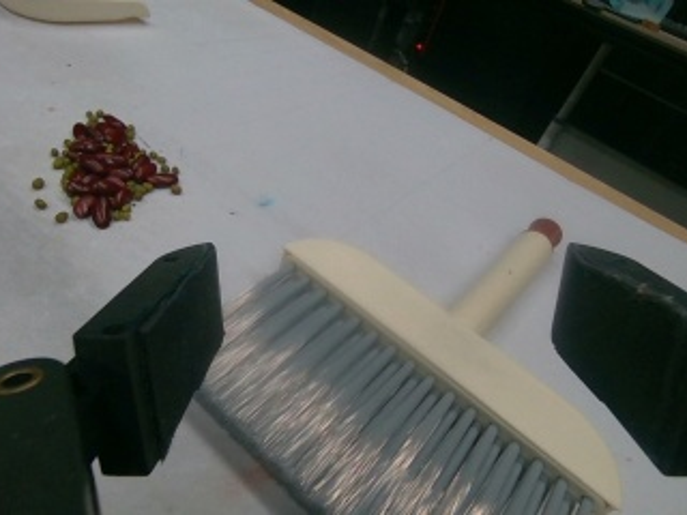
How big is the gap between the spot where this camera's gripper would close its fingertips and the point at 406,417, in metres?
0.080

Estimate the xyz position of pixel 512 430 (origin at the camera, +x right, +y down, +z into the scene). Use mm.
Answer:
(63, 65, 173)

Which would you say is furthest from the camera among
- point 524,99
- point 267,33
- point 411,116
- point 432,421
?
point 524,99

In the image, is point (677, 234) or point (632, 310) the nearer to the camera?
point (632, 310)

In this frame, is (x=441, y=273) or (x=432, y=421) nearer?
(x=432, y=421)

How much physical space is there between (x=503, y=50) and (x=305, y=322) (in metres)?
1.750

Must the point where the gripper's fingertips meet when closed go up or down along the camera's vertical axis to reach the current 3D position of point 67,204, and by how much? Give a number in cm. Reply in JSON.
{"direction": "up", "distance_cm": 3.3}

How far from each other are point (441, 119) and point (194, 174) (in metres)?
0.261

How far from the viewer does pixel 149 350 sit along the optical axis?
0.069m

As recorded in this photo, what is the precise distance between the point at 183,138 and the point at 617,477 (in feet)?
0.921

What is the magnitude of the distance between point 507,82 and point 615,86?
1.208 feet

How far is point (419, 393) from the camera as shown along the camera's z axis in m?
0.180

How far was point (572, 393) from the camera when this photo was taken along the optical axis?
0.738 feet

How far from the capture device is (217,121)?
318 mm

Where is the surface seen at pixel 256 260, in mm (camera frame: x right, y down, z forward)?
(-42, 2, 229)

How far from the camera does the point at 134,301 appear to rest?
0.075 m

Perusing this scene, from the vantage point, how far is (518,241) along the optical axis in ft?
0.924

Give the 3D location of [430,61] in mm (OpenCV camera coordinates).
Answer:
(355, -800, 1890)

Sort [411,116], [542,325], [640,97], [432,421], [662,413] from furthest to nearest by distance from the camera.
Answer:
[640,97] → [411,116] → [542,325] → [432,421] → [662,413]

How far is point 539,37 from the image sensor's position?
5.059 ft

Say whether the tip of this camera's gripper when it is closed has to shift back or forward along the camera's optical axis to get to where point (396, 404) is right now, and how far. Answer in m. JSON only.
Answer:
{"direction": "forward", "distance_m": 0.063}

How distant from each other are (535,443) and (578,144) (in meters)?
1.613

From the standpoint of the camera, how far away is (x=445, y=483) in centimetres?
15.8

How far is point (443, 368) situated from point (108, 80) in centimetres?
29.0

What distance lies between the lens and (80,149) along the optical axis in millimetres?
248

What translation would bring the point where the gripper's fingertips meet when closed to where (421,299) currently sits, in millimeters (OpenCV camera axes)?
(24, 10, 95)

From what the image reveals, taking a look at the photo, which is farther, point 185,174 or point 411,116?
point 411,116
